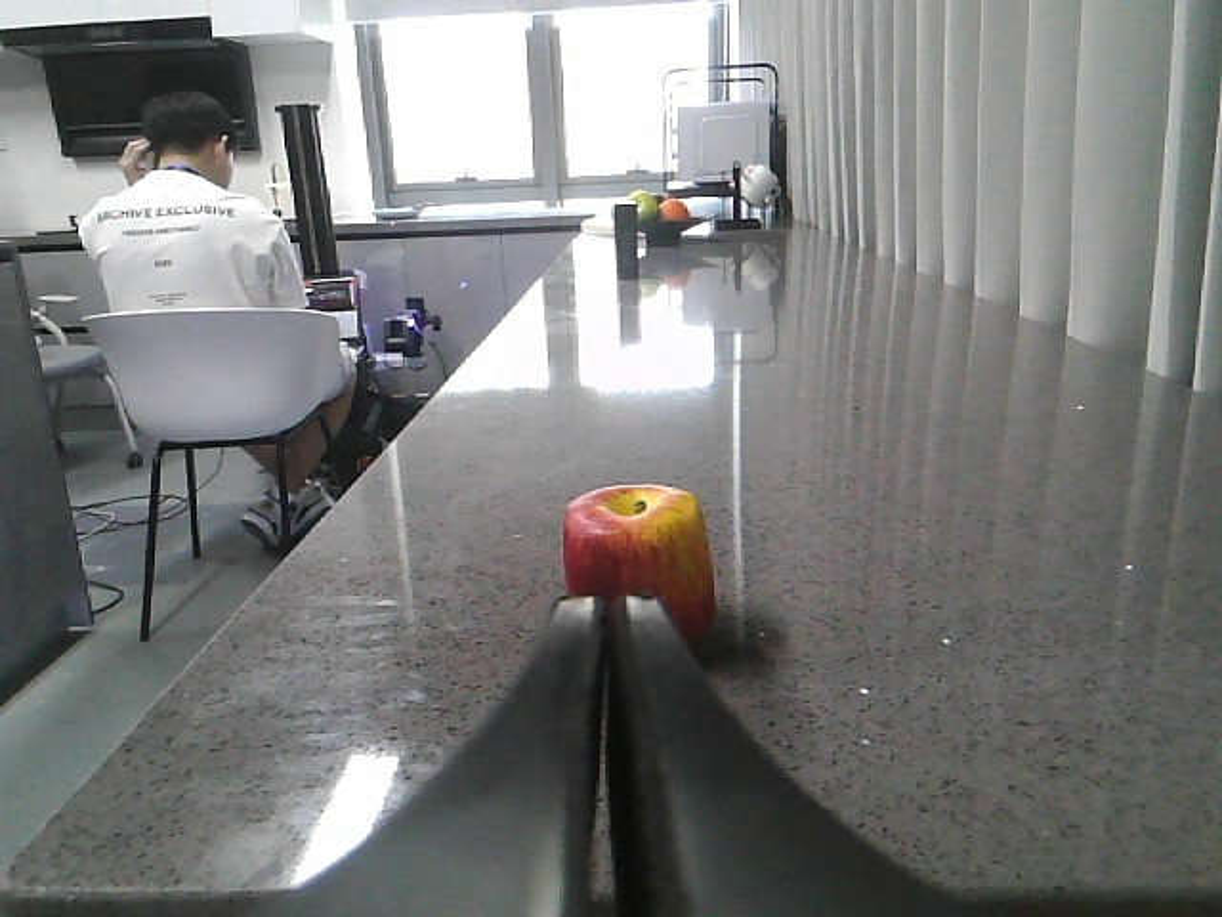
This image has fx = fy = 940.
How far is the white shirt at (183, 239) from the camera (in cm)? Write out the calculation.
Physical span ~ 45.6 cm
Edge pixels: (83, 241), (287, 237)
Apparent span = sqrt((287 - 83)**2 + (241 - 237)**2) = 204 px
Distance from the camera = focal length * physical span / apparent span = 940 * 45.6 / 204 = 210.1 cm
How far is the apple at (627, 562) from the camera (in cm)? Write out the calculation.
Physical span ~ 6.1 cm
Edge pixels: (564, 562), (711, 562)
Apparent span = 711 - 564 = 147 px
Distance from the camera = focal length * physical span / apparent span = 940 * 6.1 / 147 = 39.0 cm
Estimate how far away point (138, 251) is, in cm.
215.4
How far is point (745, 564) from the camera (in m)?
0.493
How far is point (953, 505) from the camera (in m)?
0.561
